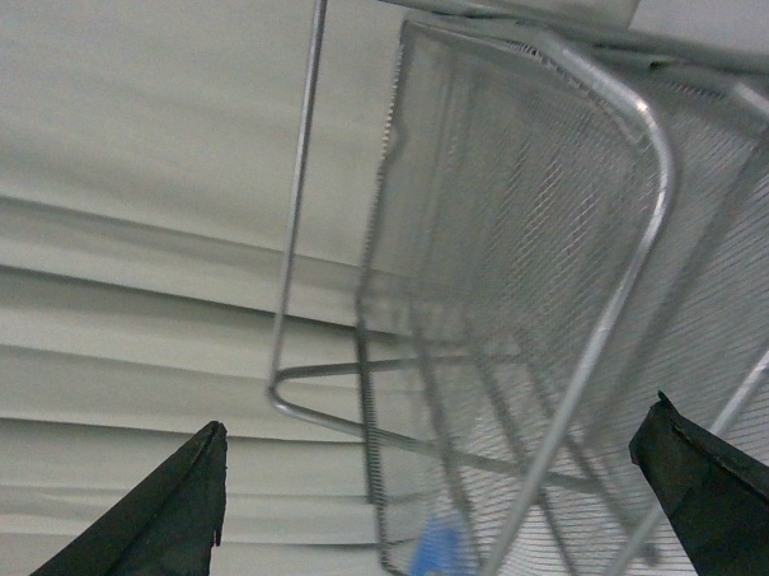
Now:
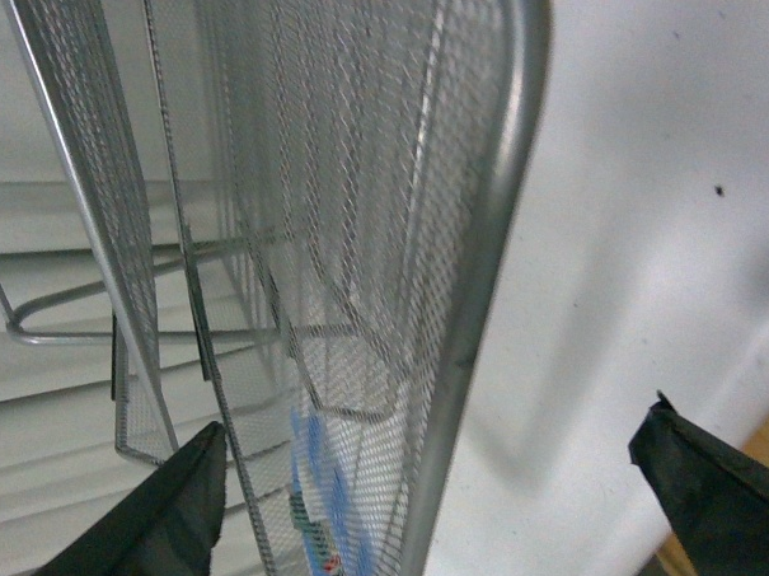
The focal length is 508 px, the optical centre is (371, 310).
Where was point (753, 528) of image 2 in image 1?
on the gripper
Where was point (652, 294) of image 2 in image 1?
out of view
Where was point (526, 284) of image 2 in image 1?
out of view
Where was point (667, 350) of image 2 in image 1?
out of view
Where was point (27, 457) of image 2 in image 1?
hidden
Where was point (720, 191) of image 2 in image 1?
out of view
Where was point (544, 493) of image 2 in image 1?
out of view
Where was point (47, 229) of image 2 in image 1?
[292, 296]
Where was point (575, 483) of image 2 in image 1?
out of view
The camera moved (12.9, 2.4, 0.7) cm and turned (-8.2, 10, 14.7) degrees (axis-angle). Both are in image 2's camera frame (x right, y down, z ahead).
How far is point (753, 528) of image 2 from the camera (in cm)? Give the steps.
Same point in image 1: it moves with the camera, so can't triangulate
Depth ≈ 7.4 cm
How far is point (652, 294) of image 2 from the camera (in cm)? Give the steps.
Same point in image 1: out of view, so can't triangulate
Depth ≈ 15.8 cm
